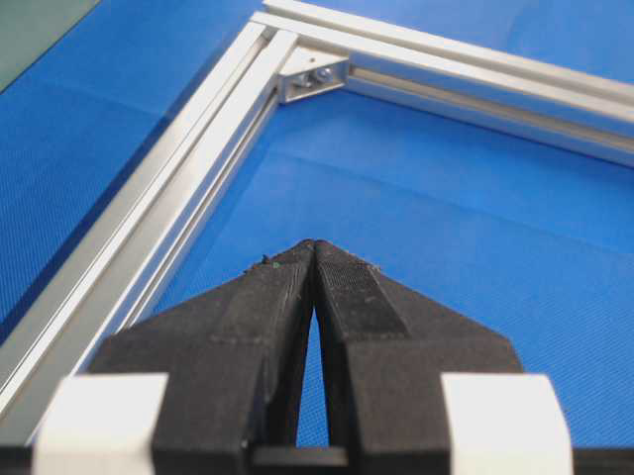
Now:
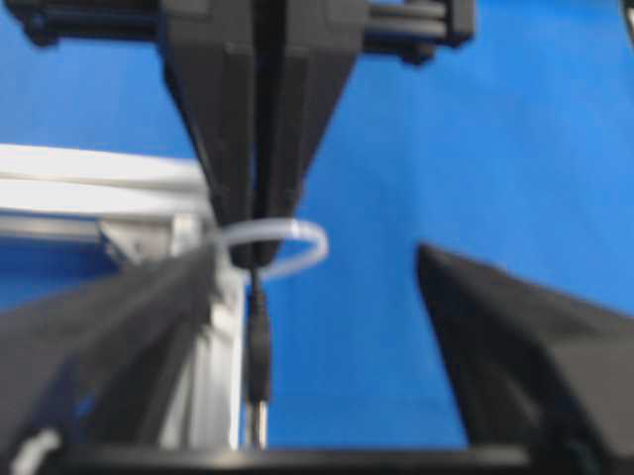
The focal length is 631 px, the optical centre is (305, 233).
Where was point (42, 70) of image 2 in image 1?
[585, 42]
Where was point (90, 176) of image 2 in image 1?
out of view
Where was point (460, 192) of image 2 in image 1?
out of view
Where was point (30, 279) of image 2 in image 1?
[610, 183]
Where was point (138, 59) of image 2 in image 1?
out of view
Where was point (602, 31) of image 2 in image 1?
out of view
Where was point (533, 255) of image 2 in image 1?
out of view
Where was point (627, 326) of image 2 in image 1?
on the gripper
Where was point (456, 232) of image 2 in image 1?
out of view
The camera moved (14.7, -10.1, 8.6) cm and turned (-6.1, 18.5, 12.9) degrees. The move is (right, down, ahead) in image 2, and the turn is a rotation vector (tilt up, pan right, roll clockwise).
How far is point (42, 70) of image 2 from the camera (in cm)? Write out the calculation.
Match in image 1: (585, 42)
Lens distortion: small
Without the rotation = (585, 42) rotated by (6.1, -18.5, -12.9) degrees = (319, -51)
Shift in x = 319 - 42 = 277 px
Pixels from centre = 319 - 305 = 14 px
Depth = (focal length · move right - pixels from centre · move ahead) / shift = (631 · 14.7 - 14 · 8.6) / 277 = (9275.7 - 120.4) / 277 = 9155.3 / 277 = 33.1 cm
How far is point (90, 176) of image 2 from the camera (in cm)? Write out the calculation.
Match in image 1: out of view, so can't triangulate
Depth ≈ 25.7 cm
